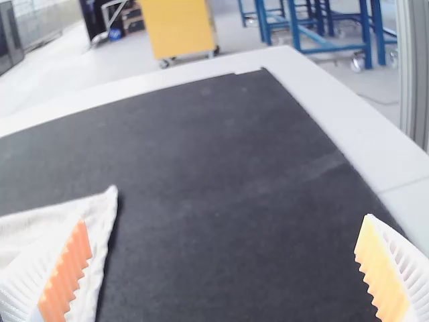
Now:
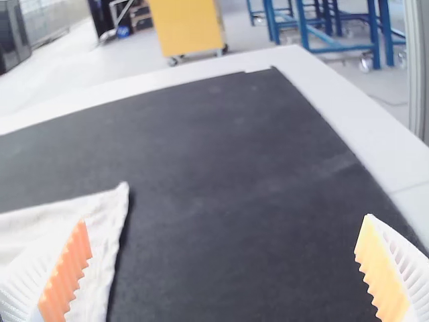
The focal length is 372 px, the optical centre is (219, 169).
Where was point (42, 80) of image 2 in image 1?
[35, 83]
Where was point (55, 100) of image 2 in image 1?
[47, 104]
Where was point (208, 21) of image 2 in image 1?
[199, 22]
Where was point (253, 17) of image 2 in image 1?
[244, 18]
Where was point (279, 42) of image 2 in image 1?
[270, 43]
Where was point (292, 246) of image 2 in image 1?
[281, 247]
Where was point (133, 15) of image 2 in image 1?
[125, 18]
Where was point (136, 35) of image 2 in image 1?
[128, 37]
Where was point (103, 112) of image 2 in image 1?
[94, 115]
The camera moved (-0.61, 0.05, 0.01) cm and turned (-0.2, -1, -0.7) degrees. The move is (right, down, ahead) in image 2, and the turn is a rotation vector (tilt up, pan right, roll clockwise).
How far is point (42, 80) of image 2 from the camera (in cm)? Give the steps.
Same point in image 1: (35, 83)
Lens distortion: too large to triangulate
Depth by eye ~ 476.6 cm
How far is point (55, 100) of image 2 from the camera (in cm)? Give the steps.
Same point in image 1: (47, 104)
Lens distortion: too large to triangulate
Depth by eye ~ 105.7 cm
